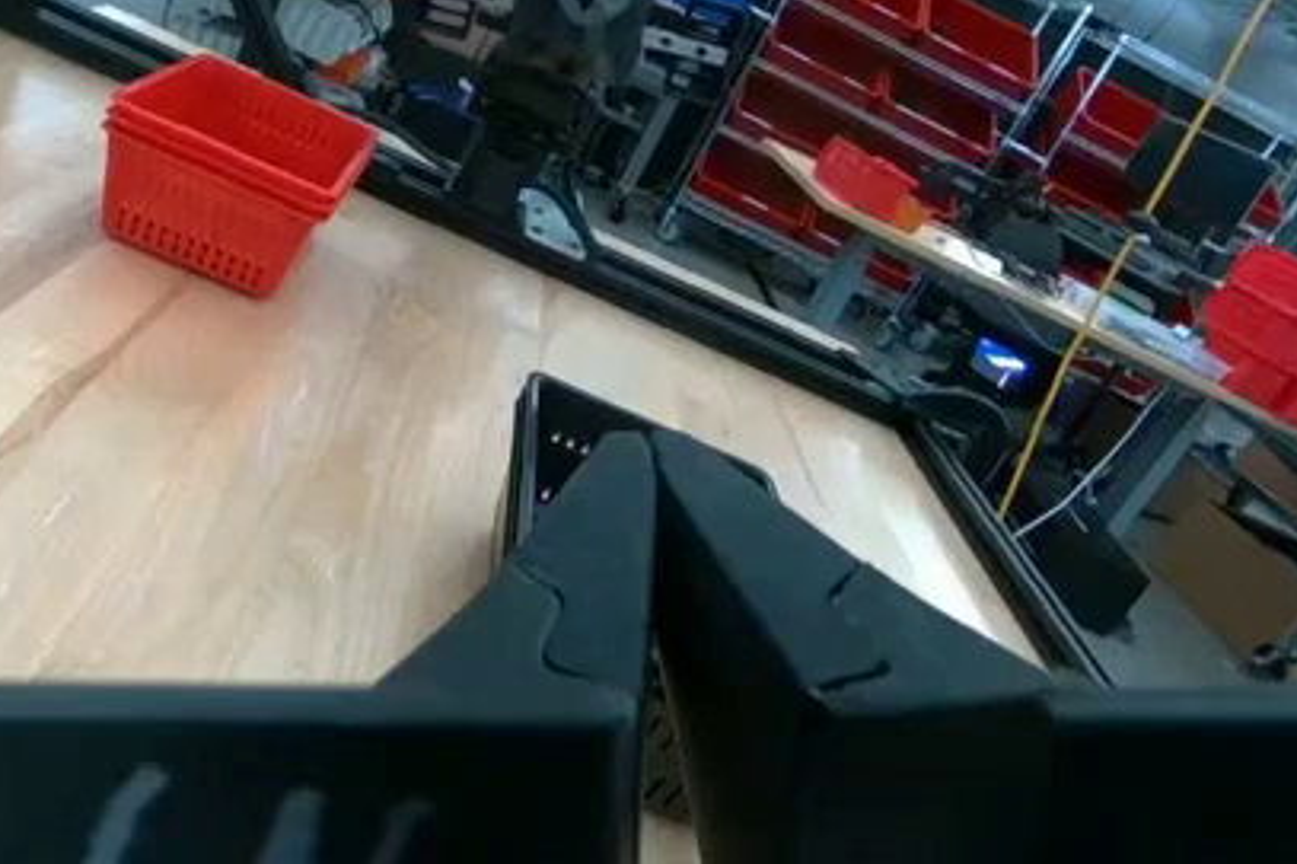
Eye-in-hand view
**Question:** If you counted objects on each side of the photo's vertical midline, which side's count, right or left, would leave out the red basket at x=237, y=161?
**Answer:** right

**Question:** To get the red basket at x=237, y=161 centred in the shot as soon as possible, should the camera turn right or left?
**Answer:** left

